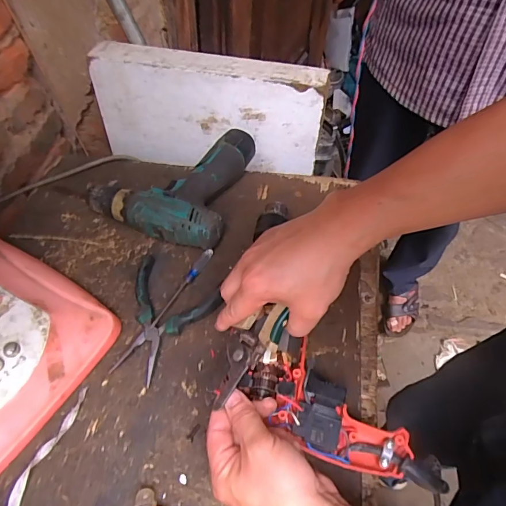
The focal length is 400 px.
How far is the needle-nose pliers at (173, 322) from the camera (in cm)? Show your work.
Opposite edges: (212, 250), (109, 375)
True size across the line of sight ≈ 18.6 cm
Size in the image = √((212 - 109)² + (375 - 250)²) = 162 px
Distance = focal length · true size / size in the image = 400 · 18.6 / 162 = 45.9 cm
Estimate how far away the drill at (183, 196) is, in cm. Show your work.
Opposite edges: (90, 208), (254, 141)
True size across the line of sight ≈ 24.8 cm
Size in the image = √((254 - 90)² + (208 - 141)²) = 177 px
Distance = focal length · true size / size in the image = 400 · 24.8 / 177 = 56.0 cm
